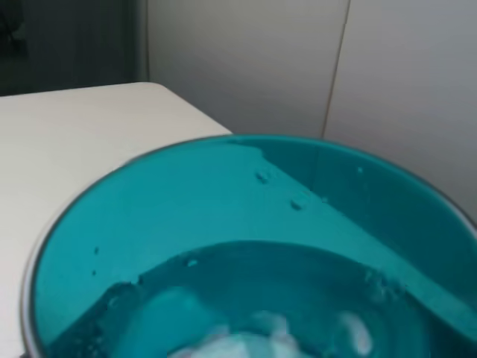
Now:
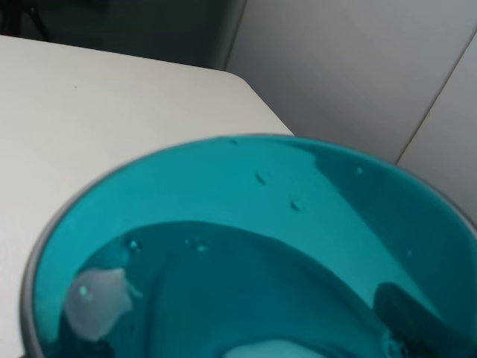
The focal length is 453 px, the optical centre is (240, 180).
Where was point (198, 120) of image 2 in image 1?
[120, 136]
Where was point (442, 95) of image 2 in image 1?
[345, 48]
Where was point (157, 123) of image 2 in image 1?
[77, 150]
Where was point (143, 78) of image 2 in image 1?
[58, 110]
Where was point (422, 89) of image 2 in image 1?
[326, 48]
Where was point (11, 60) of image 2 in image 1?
out of view
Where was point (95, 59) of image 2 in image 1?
[6, 105]
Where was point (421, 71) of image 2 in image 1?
[321, 31]
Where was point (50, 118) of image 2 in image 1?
out of view
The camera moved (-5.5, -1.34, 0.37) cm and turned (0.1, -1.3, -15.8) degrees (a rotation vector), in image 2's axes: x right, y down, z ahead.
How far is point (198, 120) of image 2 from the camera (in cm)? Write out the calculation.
Same point in image 1: (120, 136)
Lens distortion: small
Corrected for the turn = (120, 136) rotated by (-0.1, 1.3, 15.8) degrees = (147, 108)
Parallax in x = 147 - 198 = -51 px
Pixels from centre = 147 - 240 = -93 px
Depth = (focal length · move right - pixels from centre · move ahead) / parallax = (453 · (-5.5) - (-93) · 0.37) / (-51) = (-2491.5 - (-34.41)) / (-51) = -2457.09 / (-51) = 48.2 cm
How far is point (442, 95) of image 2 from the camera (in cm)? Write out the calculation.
Same point in image 1: (345, 48)
Lens distortion: small
Corrected for the turn = (345, 48) rotated by (-0.1, 1.3, 15.8) degrees = (388, 83)
Parallax in x = 388 - 442 = -54 px
Pixels from centre = 388 - 240 = 148 px
Depth = (focal length · move right - pixels from centre · move ahead) / parallax = (453 · (-5.5) - 148 · 0.37) / (-54) = (-2491.5 - 54.76) / (-54) = -2546.26 / (-54) = 47.2 cm
